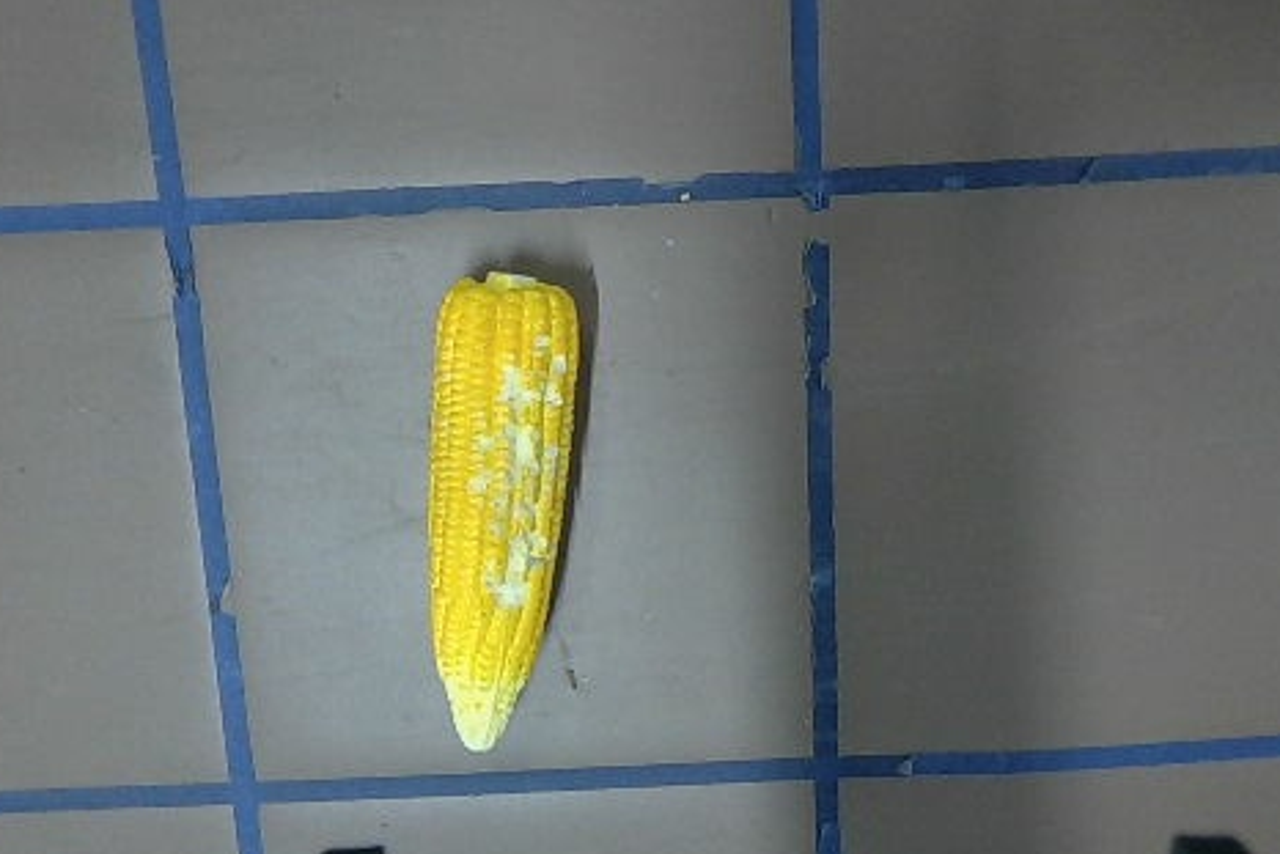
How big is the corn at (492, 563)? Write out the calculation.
True span ≈ 18.3 cm
Edge pixels: (480, 751), (512, 277)
Span in the image = √((512 − 480)² + (751 − 277)²) = 475 px
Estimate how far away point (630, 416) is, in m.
0.496
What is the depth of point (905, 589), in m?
0.511
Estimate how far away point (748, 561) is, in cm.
50.8
